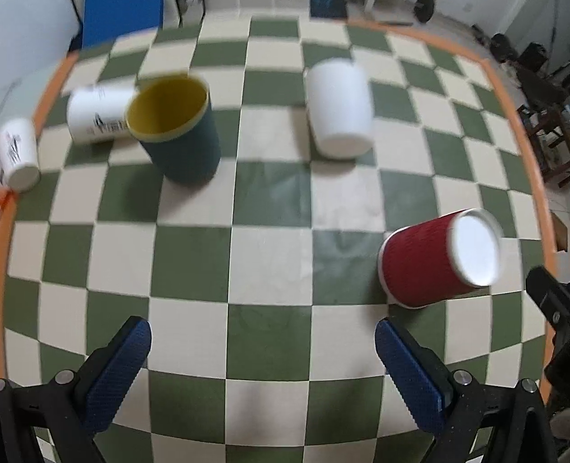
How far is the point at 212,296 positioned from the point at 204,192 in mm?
108

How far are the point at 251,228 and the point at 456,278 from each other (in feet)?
0.629

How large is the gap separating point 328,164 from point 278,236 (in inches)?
3.88

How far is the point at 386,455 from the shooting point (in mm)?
218

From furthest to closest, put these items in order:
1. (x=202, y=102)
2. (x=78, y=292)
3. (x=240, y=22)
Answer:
(x=240, y=22) → (x=78, y=292) → (x=202, y=102)

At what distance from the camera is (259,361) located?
240 millimetres

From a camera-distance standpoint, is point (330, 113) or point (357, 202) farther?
point (357, 202)

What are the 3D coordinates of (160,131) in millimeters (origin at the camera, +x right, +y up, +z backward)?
(-111, 92, -221)

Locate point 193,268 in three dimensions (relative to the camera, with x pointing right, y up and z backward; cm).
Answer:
(-8.9, -3.6, -25.7)

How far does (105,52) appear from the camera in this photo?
33.1 centimetres

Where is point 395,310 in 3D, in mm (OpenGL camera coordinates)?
(116, -80, -263)

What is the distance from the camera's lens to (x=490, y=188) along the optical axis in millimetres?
316

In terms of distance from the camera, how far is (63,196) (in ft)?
0.862

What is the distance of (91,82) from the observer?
1.022ft

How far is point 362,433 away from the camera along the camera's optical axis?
0.226 m

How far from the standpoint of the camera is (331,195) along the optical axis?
28.8 cm

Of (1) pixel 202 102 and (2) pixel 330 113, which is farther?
(2) pixel 330 113

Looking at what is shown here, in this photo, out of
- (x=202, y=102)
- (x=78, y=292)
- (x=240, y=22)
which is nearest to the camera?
(x=202, y=102)

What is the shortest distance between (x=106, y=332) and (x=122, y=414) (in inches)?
3.69

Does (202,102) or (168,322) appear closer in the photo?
(202,102)

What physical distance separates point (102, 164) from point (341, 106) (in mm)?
281

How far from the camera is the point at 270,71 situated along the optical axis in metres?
0.330

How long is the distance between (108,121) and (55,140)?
14.1 cm
